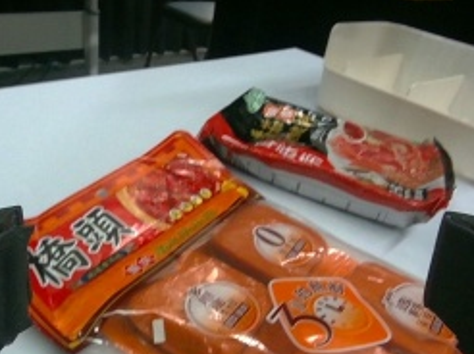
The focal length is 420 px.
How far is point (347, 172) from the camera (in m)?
0.318
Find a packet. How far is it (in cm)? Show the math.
Location: (376, 176)
Edge pixels: (206, 122), (452, 195)
Apparent span = √((452 - 206)² + (195 - 122)²) = 257 px
True span ≈ 19.0 cm
Depth = focal length · true span / apparent span = 420 · 19.0 / 257 = 31.1 cm
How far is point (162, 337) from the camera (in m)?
0.189
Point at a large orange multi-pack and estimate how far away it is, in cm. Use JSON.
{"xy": [286, 331], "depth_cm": 19.2}
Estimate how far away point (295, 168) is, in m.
0.317
